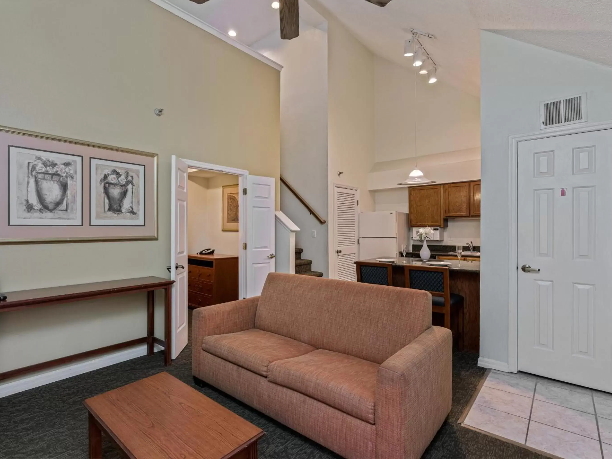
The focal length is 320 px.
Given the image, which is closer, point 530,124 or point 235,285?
point 530,124

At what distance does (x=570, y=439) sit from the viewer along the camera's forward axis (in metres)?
2.07

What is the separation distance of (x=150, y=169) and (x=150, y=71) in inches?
41.3

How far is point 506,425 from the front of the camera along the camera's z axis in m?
2.21

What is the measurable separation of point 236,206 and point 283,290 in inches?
126

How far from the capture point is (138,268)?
333 centimetres

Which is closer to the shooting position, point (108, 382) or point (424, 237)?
point (108, 382)

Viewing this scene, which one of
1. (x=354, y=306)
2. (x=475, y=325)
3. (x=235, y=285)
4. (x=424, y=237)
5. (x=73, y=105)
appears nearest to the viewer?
(x=354, y=306)

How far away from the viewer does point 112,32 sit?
3104 mm

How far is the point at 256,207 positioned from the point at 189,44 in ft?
7.04

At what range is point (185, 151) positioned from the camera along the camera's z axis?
148 inches

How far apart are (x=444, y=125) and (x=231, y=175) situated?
4.19 meters

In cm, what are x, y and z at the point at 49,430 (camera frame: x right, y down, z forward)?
(-167, 131, 205)

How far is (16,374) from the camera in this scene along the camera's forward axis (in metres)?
2.51

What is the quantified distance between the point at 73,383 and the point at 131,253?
123 cm

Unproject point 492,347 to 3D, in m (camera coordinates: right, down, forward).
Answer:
(1.79, 1.14, 3.17)

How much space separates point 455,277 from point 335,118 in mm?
3537

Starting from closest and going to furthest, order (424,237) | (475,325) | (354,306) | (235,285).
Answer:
(354,306)
(475,325)
(424,237)
(235,285)

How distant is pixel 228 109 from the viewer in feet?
14.1

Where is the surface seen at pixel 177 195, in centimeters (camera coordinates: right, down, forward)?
(-141, -38, 347)

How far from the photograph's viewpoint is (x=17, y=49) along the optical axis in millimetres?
2540

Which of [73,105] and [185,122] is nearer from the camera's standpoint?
[73,105]

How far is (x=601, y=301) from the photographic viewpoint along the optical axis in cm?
271
